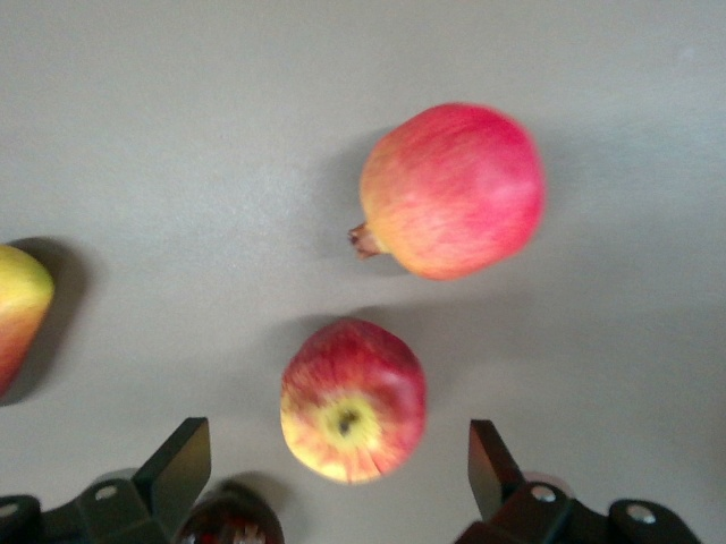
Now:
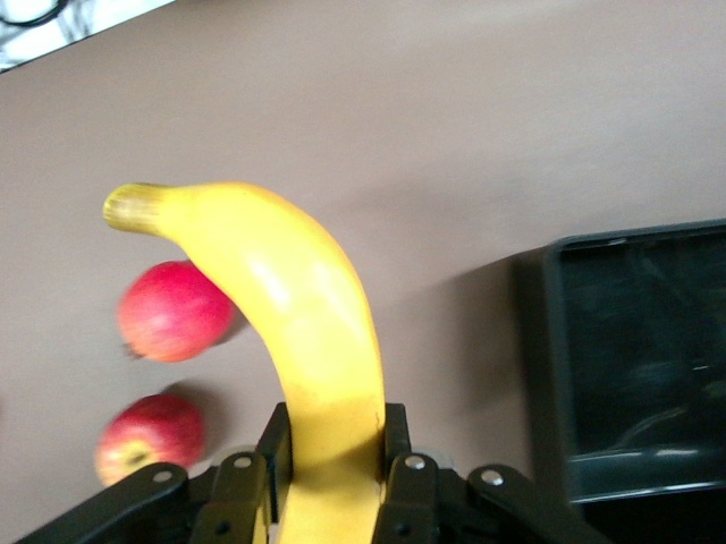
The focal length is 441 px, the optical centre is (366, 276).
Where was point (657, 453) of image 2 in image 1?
out of view
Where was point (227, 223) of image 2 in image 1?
out of view
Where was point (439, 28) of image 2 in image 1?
out of view
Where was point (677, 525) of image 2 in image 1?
out of view
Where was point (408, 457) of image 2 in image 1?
on the gripper
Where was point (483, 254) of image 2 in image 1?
out of view
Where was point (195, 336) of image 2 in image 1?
[512, 246]
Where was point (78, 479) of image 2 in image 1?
[206, 408]
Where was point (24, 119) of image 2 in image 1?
out of view
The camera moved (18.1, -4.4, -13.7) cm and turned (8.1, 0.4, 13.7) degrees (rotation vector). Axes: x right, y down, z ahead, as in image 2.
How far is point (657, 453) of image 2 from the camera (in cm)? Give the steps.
Match in image 1: out of view, so can't triangulate
Estimated depth ≈ 37.7 cm
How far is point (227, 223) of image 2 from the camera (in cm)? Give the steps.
Match in image 1: out of view, so can't triangulate
Estimated depth ≈ 13.5 cm
